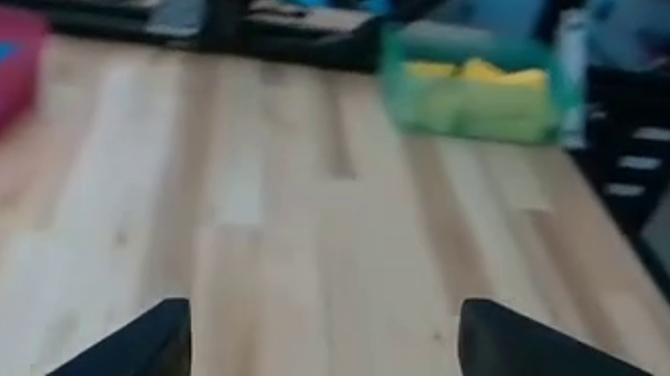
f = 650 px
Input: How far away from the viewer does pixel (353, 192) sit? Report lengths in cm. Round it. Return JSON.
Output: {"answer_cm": 56}
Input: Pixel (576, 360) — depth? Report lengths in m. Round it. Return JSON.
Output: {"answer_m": 0.08}
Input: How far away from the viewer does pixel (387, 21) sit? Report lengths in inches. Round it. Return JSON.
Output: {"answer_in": 30}
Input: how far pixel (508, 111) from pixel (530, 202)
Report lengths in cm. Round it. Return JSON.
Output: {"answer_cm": 11}
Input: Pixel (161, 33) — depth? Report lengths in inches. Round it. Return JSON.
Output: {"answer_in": 28}
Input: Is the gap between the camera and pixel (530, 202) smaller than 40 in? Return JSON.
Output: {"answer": true}
